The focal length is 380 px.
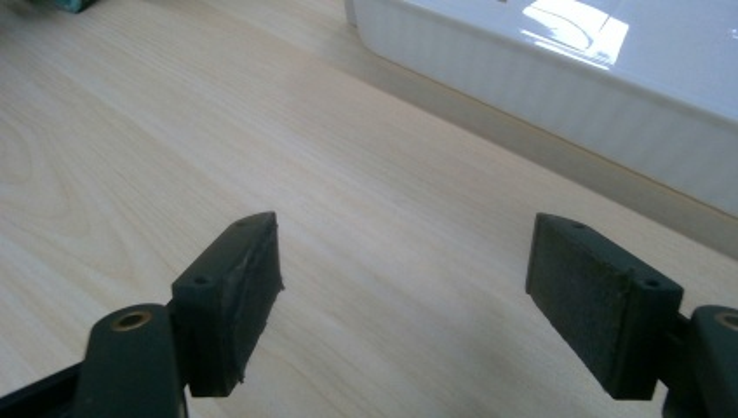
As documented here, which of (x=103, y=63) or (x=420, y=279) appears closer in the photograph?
(x=420, y=279)

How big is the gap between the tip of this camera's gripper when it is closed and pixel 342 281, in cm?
3.4

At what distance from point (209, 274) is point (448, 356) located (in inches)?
3.35

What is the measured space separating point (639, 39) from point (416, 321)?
0.563 ft

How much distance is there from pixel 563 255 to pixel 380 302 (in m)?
0.07

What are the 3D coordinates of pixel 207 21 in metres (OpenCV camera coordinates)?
(-0.089, -0.104, 0.209)

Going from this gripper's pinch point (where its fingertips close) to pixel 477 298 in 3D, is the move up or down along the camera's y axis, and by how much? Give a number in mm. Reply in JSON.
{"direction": "down", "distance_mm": 24}

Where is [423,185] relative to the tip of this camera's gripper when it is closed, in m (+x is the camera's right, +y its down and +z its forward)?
(0.013, -0.016, 0.038)

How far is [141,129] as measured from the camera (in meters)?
0.17

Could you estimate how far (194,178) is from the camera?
159 mm

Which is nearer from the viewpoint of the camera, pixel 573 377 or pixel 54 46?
pixel 573 377

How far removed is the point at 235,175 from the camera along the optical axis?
159 mm

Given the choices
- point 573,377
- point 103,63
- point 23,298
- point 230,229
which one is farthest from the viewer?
point 103,63

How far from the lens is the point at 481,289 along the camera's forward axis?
0.427ft

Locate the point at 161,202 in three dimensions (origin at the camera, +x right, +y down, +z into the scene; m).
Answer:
(-0.085, -0.002, 0.155)

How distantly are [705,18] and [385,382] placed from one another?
0.22 m

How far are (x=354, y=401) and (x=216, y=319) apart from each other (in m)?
0.07

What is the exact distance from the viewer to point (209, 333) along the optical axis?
0.06 metres

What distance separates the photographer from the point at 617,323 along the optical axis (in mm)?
68

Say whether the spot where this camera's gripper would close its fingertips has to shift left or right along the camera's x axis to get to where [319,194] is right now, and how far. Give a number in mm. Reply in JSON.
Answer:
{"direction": "left", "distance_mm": 28}

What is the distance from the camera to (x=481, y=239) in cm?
13.9

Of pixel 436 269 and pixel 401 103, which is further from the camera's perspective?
pixel 401 103

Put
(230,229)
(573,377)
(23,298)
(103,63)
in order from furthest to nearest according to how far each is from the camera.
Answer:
(103,63), (23,298), (573,377), (230,229)

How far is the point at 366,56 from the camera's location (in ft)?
0.61

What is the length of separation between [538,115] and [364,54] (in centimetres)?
8.8

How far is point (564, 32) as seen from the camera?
0.18m

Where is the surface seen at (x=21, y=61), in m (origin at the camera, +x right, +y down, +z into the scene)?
(-0.186, -0.079, 0.202)
